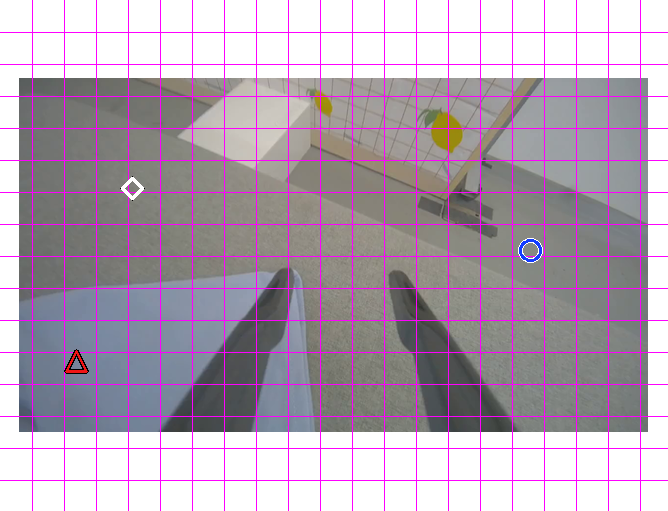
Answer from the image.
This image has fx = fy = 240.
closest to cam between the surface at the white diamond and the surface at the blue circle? Going with the surface at the white diamond.
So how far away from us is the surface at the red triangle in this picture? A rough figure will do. Roughly 17 cm from the viewpoint.
